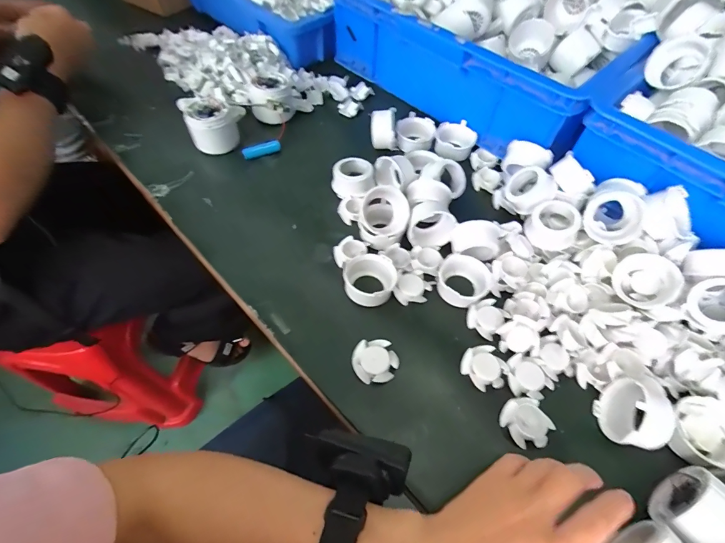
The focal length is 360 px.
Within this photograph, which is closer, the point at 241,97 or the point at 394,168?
the point at 394,168

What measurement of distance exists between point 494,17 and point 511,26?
3.0cm

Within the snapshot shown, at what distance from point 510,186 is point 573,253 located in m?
0.107

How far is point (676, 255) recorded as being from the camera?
1.211ft

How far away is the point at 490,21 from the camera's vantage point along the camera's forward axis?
1.803 ft

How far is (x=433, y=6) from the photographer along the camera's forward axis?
556mm

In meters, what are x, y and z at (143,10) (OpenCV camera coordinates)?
(-0.409, -0.488, 0.688)

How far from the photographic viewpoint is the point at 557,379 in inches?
13.16

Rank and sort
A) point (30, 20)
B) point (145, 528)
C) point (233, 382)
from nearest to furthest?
point (145, 528) → point (30, 20) → point (233, 382)

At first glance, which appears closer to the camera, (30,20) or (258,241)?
(258,241)

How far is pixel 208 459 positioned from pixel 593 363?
1.147ft

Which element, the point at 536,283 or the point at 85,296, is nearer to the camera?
the point at 536,283

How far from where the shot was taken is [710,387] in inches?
12.14

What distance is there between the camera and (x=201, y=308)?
654mm

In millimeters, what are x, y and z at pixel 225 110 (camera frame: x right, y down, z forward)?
(-177, -208, 471)

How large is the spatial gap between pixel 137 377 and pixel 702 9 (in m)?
1.061

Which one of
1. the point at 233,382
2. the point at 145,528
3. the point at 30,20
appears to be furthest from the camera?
the point at 233,382

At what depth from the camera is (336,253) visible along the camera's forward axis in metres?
0.397

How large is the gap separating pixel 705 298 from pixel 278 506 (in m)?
0.437

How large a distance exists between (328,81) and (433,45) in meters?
0.193

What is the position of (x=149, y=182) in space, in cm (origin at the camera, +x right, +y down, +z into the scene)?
(-27.1, -11.3, 46.3)

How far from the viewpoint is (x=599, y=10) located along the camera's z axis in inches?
19.40

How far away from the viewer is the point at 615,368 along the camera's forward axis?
319mm
